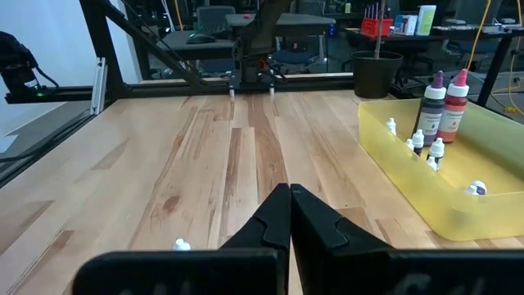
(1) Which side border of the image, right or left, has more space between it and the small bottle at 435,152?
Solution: Left
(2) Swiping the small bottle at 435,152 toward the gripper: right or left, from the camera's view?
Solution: Left
